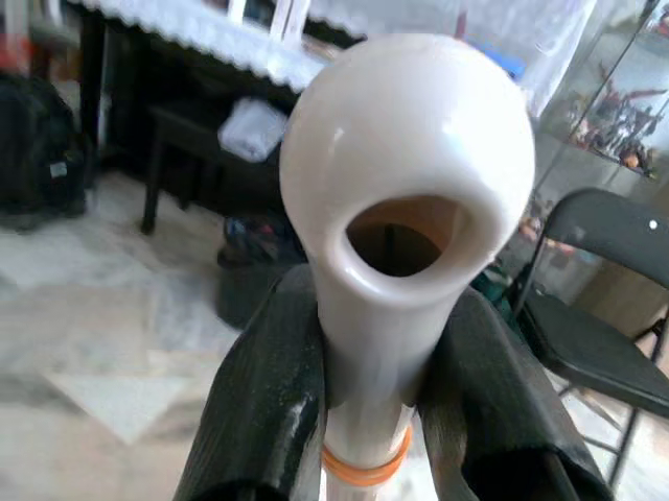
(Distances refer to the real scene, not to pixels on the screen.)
The distance separating pixel x=171, y=343 and pixel x=629, y=430 is roughly 118.8 cm.
From the viewpoint of this photo, pixel x=237, y=229 is 110.7 cm away.
The photo places pixel x=545, y=63 at a depth of 124.2 cm.
Pixel x=629, y=430 sits 109.3 cm from the camera.
Pixel x=253, y=41 and pixel x=169, y=405 differ in depth, and the closer of them is pixel x=169, y=405.
